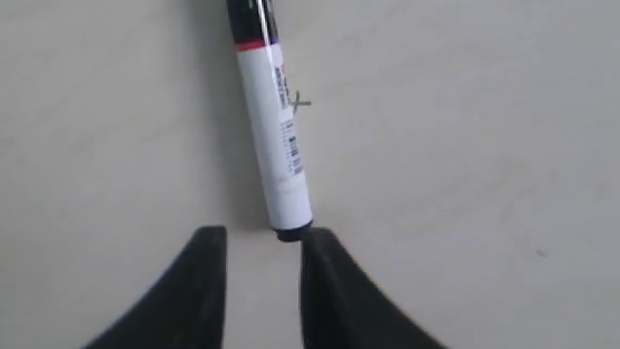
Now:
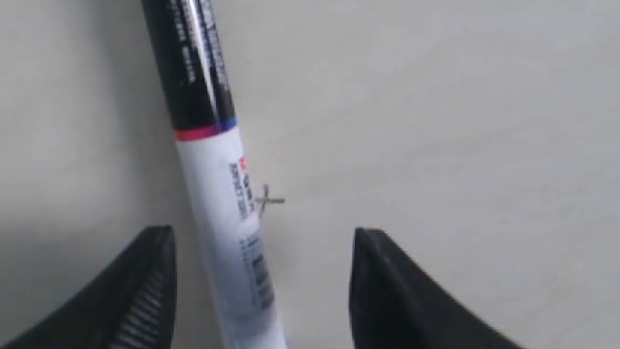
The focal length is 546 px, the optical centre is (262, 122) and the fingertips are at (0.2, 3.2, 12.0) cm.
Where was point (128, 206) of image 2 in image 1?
[200, 106]
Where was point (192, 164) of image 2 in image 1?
[247, 68]
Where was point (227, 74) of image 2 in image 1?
[273, 5]
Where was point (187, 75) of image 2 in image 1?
[248, 3]
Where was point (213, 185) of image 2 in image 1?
[262, 83]
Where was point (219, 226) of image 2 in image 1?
[266, 113]
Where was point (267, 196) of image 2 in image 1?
[298, 100]
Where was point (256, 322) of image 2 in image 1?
[290, 184]
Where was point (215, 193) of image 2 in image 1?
[263, 89]
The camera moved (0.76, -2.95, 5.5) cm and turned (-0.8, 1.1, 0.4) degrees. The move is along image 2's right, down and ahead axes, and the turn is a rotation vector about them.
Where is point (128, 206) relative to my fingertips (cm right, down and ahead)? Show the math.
Match in image 1: (200, 106)
Lens distortion: small
With the camera's turn undone = (200, 106) rotated by (0.8, -1.1, -0.4) degrees = (189, 99)
Shift in y = 99 - 206 = -107 px
Pixels from centre = 99 - 122 = -23 px
Depth = (focal length · move down - pixels from centre · move ahead) / shift = (546 · (-2.95) - (-23) · 5.5) / (-107) = (-1610.7 - (-126.5)) / (-107) = -1484.2 / (-107) = 13.9 cm
Right of the camera = (x - centre x) · depth / focal length = (128 - 262) · 13.9 / 546 = -3.4 cm
Down from the camera = (y - centre y) · depth / focal length = (206 - 122) · 13.9 / 546 = 2.1 cm
From the fingertips = (right, down, depth) - fingertips = (-3.4, 2.1, 13.9) - (0.2, 3.2, 12.0) = (-3.6, -1.1, 1.9) cm
Between the fingers? no
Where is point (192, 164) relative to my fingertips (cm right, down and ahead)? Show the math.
Match in image 1: (247, 68)
Lens distortion: small
With the camera's turn undone = (247, 68) rotated by (0.8, -1.1, -0.4) degrees = (236, 60)
Shift in y = 60 - 164 = -104 px
Pixels from centre = 60 - 122 = -62 px
Depth = (focal length · move down - pixels from centre · move ahead) / shift = (546 · (-2.95) - (-62) · 5.5) / (-104) = (-1610.7 - (-341)) / (-104) = -1269.7 / (-104) = 12.2 cm
Right of the camera = (x - centre x) · depth / focal length = (192 - 262) · 12.2 / 546 = -1.6 cm
Down from the camera = (y - centre y) · depth / focal length = (164 - 122) · 12.2 / 546 = 0.9 cm
From the fingertips = (right, down, depth) - fingertips = (-1.6, 0.9, 12.2) - (0.2, 3.2, 12.0) = (-1.8, -2.3, 0.2) cm
Between the fingers? no
